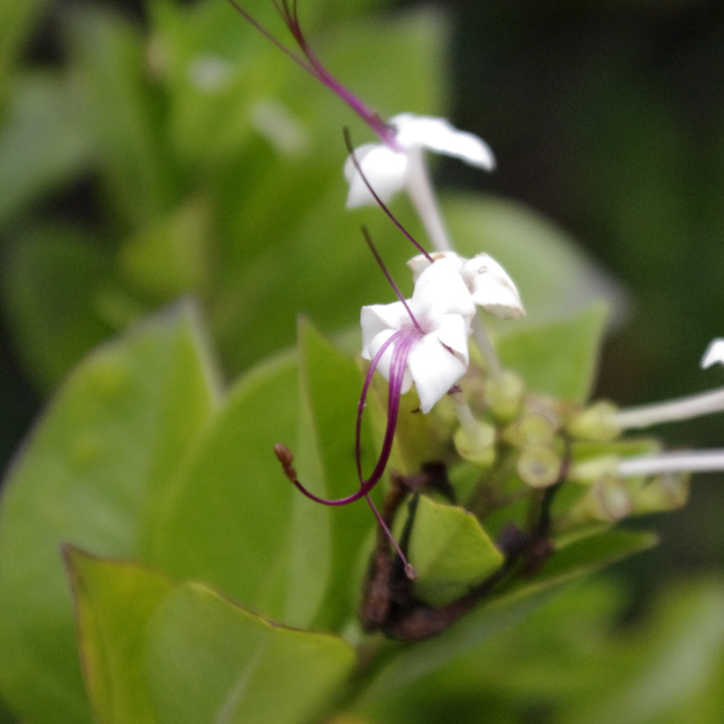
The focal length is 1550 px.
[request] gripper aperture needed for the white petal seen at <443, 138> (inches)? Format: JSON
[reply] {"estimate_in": 0.2}
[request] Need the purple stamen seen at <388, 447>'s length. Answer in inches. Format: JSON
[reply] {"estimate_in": 1.2}
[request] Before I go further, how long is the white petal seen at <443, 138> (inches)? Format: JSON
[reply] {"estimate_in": 0.7}
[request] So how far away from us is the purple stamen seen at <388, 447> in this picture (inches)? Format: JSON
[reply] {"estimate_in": 8.1}
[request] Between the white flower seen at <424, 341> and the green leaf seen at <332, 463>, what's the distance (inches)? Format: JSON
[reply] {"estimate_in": 1.5}
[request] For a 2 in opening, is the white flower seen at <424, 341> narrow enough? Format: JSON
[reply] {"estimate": true}
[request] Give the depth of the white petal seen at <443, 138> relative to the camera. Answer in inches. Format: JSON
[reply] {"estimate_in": 9.2}
